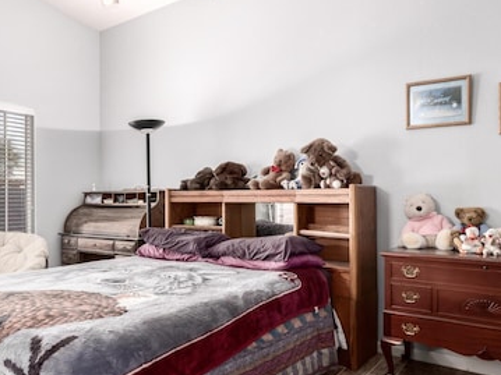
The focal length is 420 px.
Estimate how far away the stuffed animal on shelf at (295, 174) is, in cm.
336.3
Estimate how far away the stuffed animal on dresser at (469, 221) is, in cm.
269.7
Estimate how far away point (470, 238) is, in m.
2.521
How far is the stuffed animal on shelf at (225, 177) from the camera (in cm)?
369.7
